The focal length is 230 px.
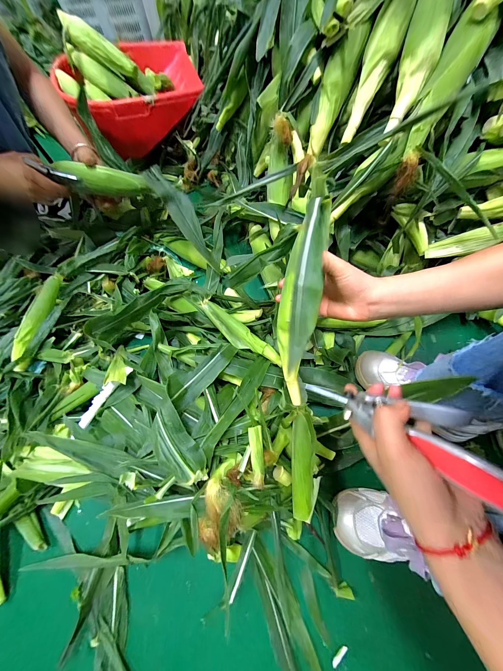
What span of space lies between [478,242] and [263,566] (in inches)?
27.87

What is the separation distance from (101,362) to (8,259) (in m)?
0.376

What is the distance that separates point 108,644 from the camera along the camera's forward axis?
34.8cm

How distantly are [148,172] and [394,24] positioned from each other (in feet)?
1.685

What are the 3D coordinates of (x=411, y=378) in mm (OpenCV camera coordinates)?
(301, 80, 426)

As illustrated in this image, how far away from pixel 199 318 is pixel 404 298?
0.402 m

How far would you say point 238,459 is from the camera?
35.0cm

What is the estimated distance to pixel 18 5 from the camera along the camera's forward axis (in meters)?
1.414

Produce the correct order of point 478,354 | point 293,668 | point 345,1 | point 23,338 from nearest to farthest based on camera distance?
point 478,354 < point 293,668 < point 345,1 < point 23,338

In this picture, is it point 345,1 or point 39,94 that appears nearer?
point 345,1

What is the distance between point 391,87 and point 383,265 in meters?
0.325

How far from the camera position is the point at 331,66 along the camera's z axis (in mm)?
425

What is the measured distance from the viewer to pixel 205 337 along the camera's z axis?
510 mm

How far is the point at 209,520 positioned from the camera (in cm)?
31.3

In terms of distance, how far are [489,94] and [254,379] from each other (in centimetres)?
61.8

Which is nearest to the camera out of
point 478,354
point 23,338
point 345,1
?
point 478,354

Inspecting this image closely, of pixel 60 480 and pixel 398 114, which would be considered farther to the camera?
pixel 398 114

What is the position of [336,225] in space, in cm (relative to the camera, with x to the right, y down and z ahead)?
(18.9, -24.6, 50.7)

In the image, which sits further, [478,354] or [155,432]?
[155,432]

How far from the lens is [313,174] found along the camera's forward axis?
1.020ft

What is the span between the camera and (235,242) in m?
0.735

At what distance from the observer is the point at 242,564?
14.37 inches

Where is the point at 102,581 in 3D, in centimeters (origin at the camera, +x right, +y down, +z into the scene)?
(-24.6, 40.6, 37.5)
